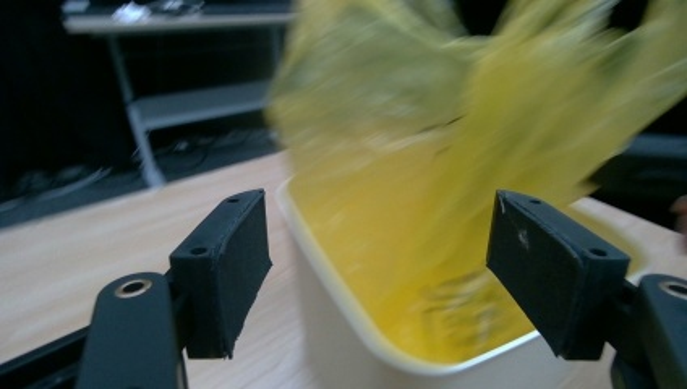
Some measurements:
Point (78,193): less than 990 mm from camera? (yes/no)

no

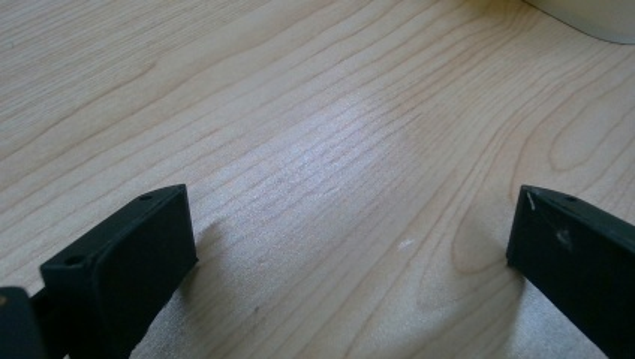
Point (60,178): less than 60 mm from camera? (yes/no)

no

